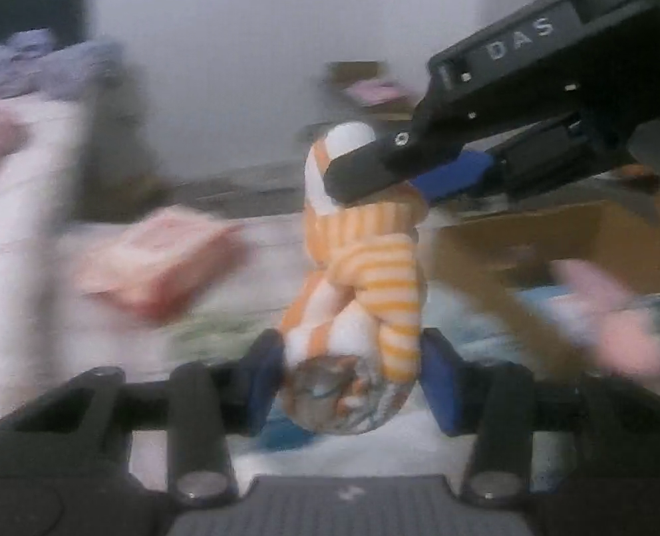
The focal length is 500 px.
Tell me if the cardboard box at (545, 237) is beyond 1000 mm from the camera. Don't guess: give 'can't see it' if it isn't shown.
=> no
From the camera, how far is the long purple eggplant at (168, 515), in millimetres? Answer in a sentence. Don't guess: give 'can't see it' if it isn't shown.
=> can't see it
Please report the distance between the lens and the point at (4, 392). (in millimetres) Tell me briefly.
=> About 318 mm.
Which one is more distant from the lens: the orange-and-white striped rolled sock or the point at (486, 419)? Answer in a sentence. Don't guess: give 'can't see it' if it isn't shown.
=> The more distant is the orange-and-white striped rolled sock.
